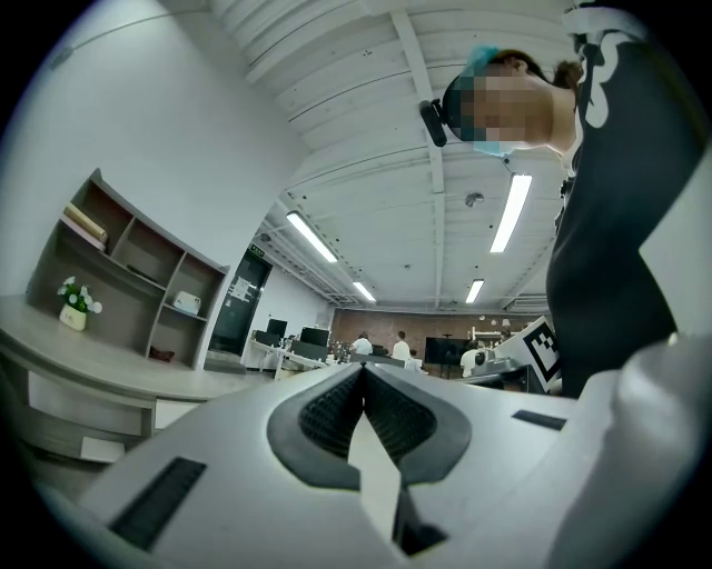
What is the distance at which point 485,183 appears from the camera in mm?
1521

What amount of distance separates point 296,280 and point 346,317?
1965 mm

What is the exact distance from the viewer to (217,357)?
2.71 metres

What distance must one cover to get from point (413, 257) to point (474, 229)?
121.5 cm

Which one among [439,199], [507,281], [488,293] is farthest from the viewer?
[488,293]

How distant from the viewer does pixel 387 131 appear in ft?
4.25

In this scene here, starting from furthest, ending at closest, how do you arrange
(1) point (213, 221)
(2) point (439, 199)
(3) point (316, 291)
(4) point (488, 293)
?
1. (3) point (316, 291)
2. (4) point (488, 293)
3. (2) point (439, 199)
4. (1) point (213, 221)

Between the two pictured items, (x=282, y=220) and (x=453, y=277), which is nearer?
(x=282, y=220)

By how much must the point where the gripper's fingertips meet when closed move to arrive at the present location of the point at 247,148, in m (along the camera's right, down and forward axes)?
(-0.850, -1.077, 0.806)

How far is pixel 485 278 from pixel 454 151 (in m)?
2.99

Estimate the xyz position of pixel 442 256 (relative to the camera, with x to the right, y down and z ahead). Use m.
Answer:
(1.392, -0.460, 2.620)

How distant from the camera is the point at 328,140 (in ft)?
4.78

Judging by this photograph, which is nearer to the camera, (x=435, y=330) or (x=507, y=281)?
(x=507, y=281)

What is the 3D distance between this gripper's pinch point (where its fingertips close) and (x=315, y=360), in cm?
285.0

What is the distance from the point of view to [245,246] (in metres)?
1.03

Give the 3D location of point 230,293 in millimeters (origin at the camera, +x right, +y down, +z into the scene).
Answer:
(-2838, 232, 3174)

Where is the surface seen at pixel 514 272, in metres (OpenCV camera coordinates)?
(3.362, -0.232, 2.852)

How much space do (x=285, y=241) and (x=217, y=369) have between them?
289.2 centimetres

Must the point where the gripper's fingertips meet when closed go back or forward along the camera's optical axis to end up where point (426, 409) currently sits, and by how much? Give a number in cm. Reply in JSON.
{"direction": "back", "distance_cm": 5.6}

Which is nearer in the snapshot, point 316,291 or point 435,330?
point 435,330

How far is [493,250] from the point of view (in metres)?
1.89

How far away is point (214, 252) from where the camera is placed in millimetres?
829

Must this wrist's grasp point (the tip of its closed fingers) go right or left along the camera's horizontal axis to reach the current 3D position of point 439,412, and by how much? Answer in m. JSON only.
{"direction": "right", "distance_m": 0.022}

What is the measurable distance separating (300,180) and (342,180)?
1.880 feet

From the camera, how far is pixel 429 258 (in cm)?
305.4

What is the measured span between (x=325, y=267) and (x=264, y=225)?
1.76m

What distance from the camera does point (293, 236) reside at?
120.90 inches
